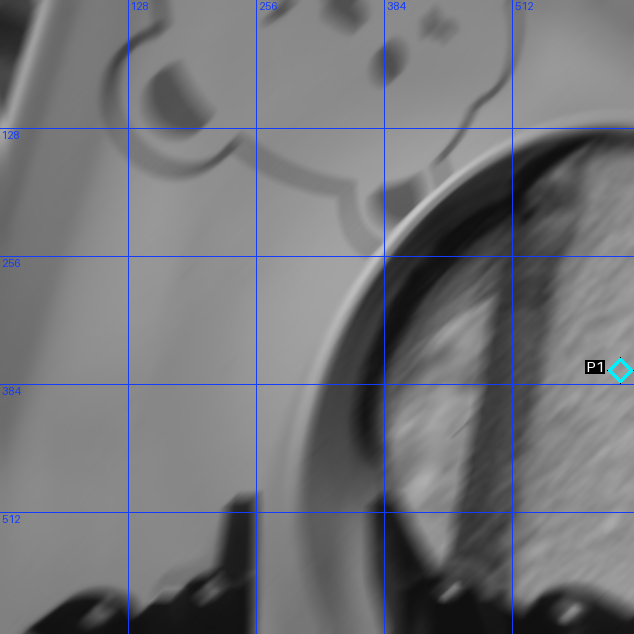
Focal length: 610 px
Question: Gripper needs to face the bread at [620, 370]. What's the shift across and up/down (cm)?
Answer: 10.2 right and 3.7 up

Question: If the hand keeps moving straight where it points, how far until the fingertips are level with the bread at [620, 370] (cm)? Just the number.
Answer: 4.2

